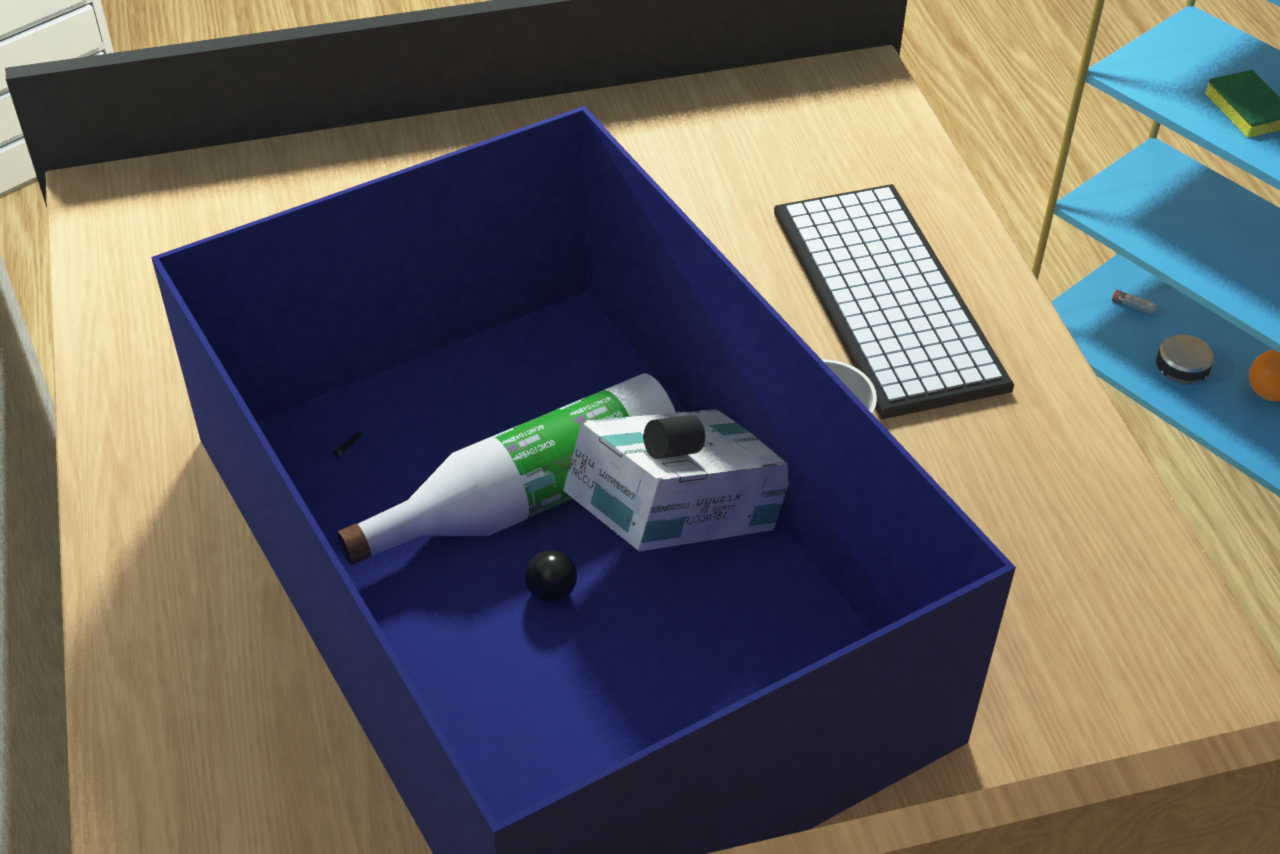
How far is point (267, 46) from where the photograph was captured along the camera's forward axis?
175.7 cm

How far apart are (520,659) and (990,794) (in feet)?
2.032

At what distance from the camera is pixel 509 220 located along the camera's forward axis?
1.555 meters

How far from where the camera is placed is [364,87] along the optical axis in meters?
1.823

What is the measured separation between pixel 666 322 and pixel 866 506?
300 mm

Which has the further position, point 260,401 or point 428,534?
point 260,401

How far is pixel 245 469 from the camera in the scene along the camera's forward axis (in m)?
1.361

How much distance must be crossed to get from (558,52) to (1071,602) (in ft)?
2.724

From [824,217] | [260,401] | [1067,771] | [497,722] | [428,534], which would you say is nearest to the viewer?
[1067,771]

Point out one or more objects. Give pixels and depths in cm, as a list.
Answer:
- cylinder (674,436): 134.2 cm
- box (677,486): 133.8 cm

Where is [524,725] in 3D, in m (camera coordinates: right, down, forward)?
(-0.090, 0.233, 1.334)

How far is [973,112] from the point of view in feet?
10.575

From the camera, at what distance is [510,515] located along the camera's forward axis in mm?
1428

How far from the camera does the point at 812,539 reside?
4.690ft

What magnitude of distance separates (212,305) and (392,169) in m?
0.414

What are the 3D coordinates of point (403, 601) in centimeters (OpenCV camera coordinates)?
(-19.5, 14.4, 141.5)

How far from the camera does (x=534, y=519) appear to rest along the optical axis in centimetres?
147.6

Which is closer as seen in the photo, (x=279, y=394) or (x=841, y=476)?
(x=841, y=476)
